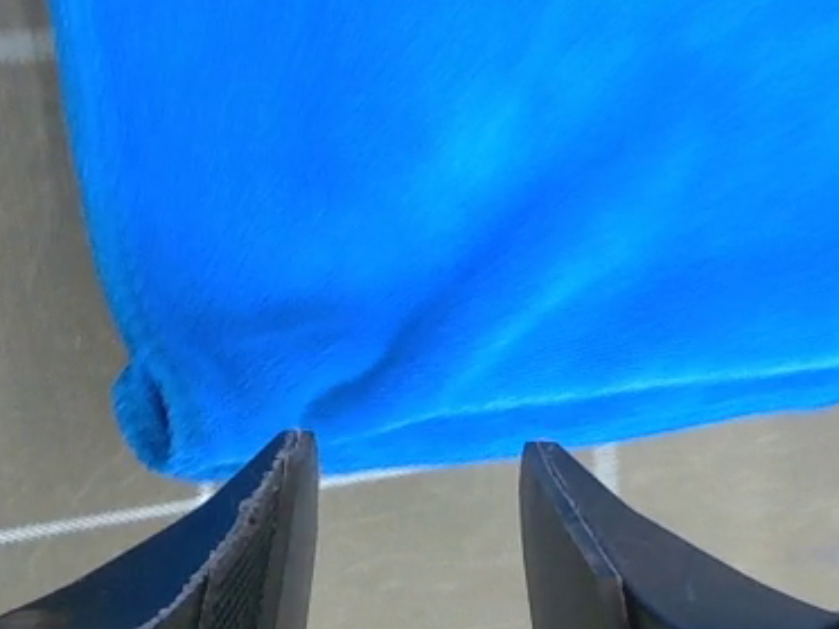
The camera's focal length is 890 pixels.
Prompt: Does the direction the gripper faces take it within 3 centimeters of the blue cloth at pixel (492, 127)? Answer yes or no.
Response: yes

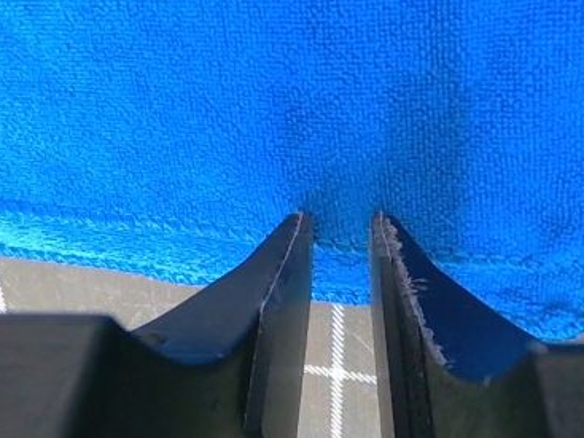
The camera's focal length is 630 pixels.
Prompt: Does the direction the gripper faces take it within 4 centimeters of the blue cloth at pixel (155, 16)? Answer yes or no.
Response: no

